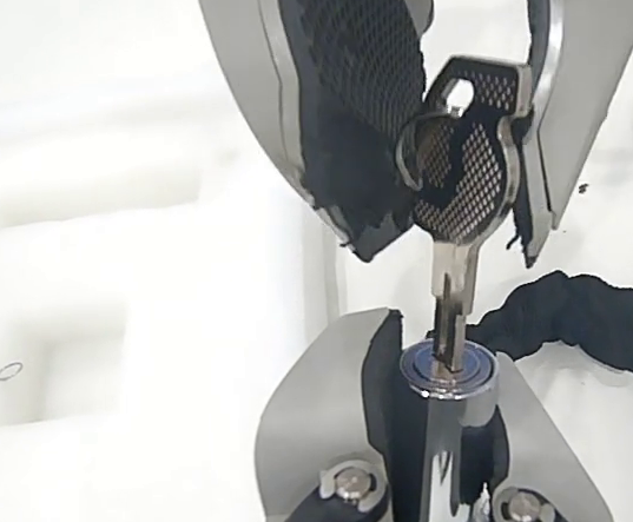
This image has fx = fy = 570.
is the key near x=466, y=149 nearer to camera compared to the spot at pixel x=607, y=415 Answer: yes
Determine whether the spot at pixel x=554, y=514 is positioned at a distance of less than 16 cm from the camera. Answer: yes
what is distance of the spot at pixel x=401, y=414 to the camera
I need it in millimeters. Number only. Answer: 105
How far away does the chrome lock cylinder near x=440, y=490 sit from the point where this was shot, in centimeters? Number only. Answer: 10.1
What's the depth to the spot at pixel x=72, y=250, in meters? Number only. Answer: 0.270
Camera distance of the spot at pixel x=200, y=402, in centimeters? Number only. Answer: 21.2
